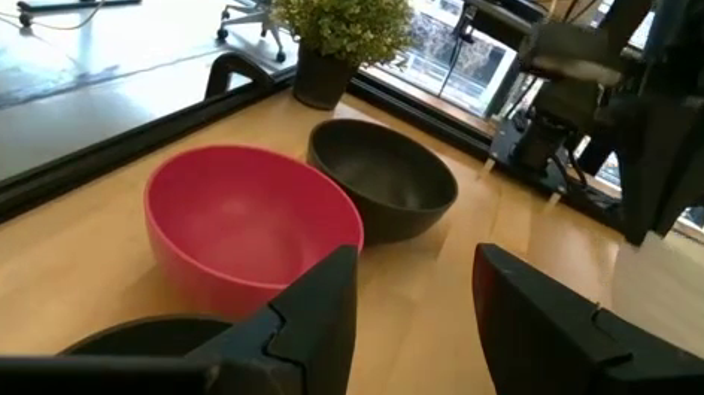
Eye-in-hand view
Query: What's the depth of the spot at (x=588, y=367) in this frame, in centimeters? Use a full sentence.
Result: From where the picture was taken, the spot at (x=588, y=367) is about 5.8 centimeters away.
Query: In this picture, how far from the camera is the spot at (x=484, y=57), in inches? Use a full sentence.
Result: From the viewpoint of this photo, the spot at (x=484, y=57) is 126.0 inches away.
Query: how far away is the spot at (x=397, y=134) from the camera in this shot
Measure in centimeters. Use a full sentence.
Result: Along the camera's viewing axis, the spot at (x=397, y=134) is 53.3 centimeters out.
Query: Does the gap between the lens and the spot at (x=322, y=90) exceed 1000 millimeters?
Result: nope
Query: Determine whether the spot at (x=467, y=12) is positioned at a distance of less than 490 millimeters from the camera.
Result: nope
